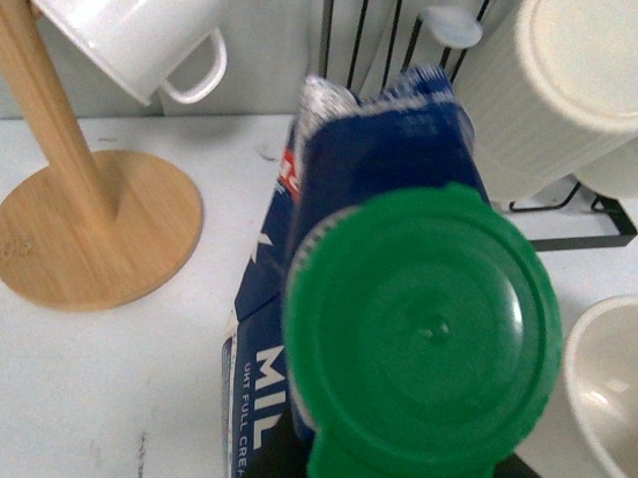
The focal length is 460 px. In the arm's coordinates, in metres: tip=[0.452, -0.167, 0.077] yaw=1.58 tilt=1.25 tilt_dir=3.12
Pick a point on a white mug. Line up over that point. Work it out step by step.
White mug: pixel (134, 15)
Going straight down, the gripper lands at: (357, 344)
Gap right in the image ~ -0.087 m
Gap up in the image ~ 0.146 m
Image right, in the arm's axes = (cos(yaw), sin(yaw)) = (cos(1.58), sin(1.58)) = (-0.009, 1.000)
Image up, in the arm's axes = (-sin(yaw), cos(yaw)) = (-1.000, -0.009)
Move = gap right * image right + gap up * image up = -0.087 * (-0.009, 1.000) + 0.146 * (-1.000, -0.009) = (-0.145, -0.088) m
New position = tip + move = (0.452, -0.167) + (-0.145, -0.088) = (0.307, -0.255) m
Distance to move = sqrt((-0.145)**2 + (-0.088)**2) = 0.170 m
Lined up already (within 0.02 m)? 0.170 >= 0.02, so no
